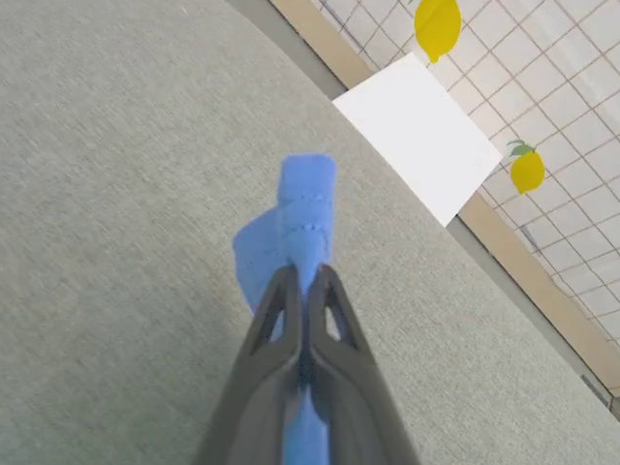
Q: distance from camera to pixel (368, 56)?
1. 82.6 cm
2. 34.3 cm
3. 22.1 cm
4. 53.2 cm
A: 1. 82.6 cm
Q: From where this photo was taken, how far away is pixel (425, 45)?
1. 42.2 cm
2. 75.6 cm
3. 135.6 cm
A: 2. 75.6 cm
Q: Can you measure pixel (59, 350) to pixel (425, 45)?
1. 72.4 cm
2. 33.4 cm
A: 1. 72.4 cm
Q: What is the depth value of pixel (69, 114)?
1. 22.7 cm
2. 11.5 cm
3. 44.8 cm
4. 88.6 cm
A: 1. 22.7 cm
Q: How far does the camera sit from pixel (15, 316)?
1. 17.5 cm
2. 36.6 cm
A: 1. 17.5 cm
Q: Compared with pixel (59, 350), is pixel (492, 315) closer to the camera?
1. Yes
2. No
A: 2. No
